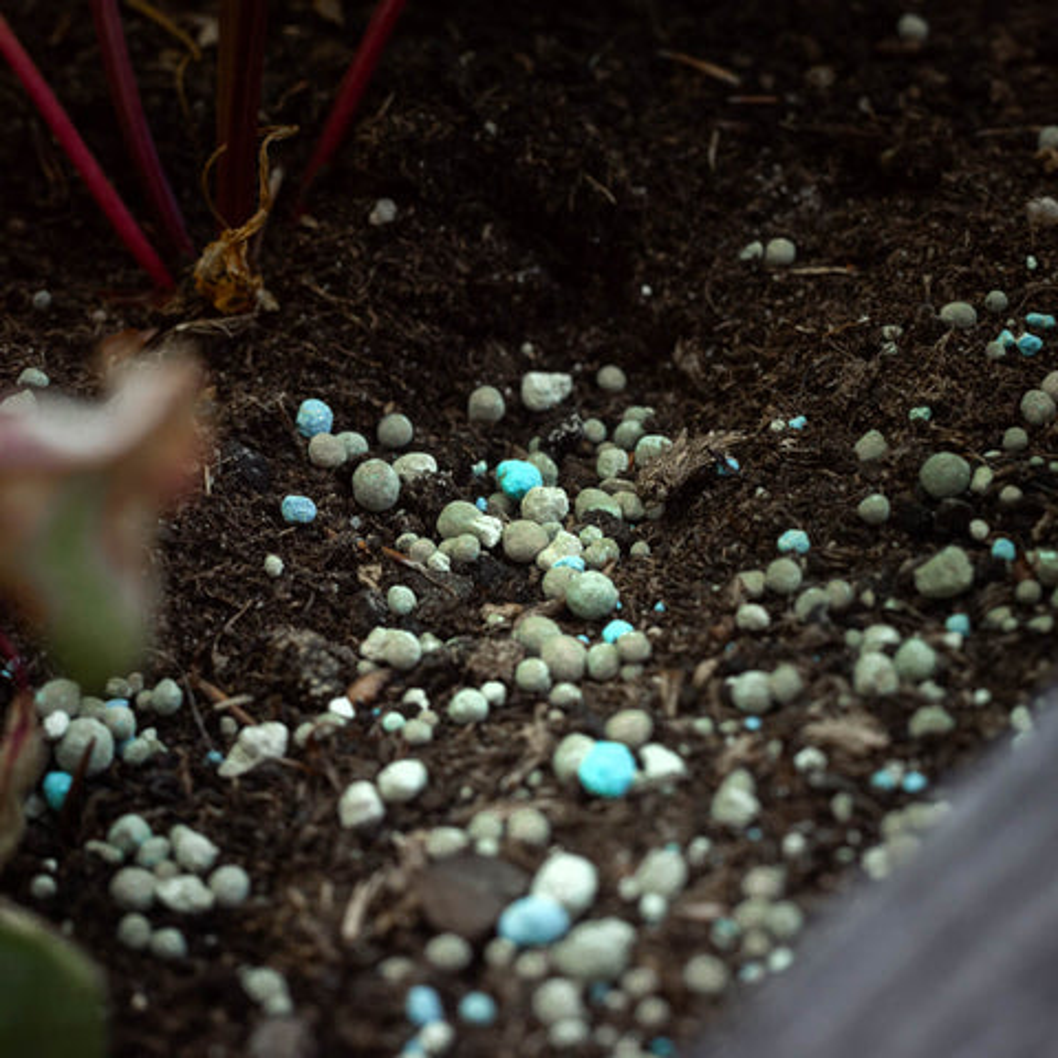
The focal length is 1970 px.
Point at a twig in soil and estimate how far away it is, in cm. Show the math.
Location: (704, 67)
Edge pixels: (660, 51), (741, 82)
Apparent size = √((741 − 660)² + (82 − 51)²) = 87 px
Real size ≈ 1.1 cm
Depth = focal length × real size ÷ apparent size = 1970 × 1.1 ÷ 87 = 24.9 cm
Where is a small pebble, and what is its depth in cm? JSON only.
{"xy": [596, 951], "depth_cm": 16.8}
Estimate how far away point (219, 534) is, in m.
0.21
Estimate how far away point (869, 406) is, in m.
0.21
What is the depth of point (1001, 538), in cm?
19.5
